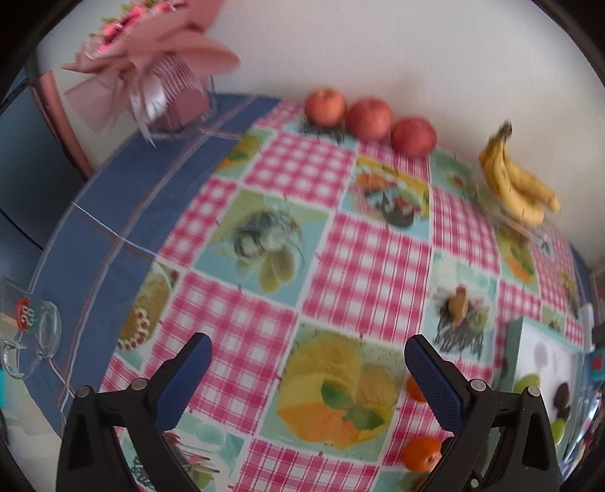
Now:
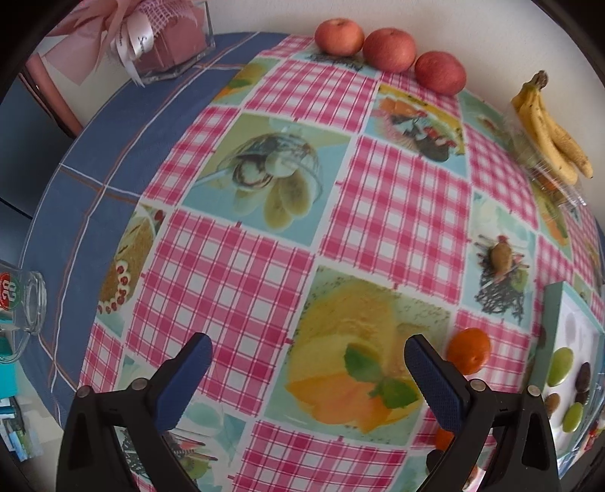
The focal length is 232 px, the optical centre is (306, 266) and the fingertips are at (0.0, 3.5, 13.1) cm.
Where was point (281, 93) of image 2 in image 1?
[273, 169]
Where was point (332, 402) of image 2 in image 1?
[313, 424]
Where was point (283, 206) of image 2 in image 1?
[274, 274]
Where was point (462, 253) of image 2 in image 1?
[420, 306]
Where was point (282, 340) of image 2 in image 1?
[273, 377]
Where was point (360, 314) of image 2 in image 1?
[333, 358]
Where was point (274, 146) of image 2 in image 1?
[267, 222]
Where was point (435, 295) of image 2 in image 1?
[395, 341]
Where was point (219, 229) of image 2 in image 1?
[224, 291]
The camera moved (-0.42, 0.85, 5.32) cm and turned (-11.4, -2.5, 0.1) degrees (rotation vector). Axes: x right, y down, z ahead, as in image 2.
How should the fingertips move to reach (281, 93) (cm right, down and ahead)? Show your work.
In image 1: (273, 169)
Lens distortion: too large to triangulate
Depth ≈ 19.8 cm
Right of the camera ≈ -2.7 cm
Down from the camera ≈ -18.6 cm
Offset = (right, down, depth) − fingertips = (-2.7, -18.6, 19.8) − (0.0, 3.5, 13.1) = (-2.7, -22.1, 6.7) cm
Between the fingers? no
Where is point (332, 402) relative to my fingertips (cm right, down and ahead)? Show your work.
In image 1: (313, 424)
Lens distortion: too large to triangulate
Depth ≈ 13.9 cm
Right of the camera ≈ 1.8 cm
Down from the camera ≈ 9.3 cm
Offset = (right, down, depth) − fingertips = (1.8, 9.3, 13.9) − (0.0, 3.5, 13.1) = (1.8, 5.8, 0.8) cm
Between the fingers? no
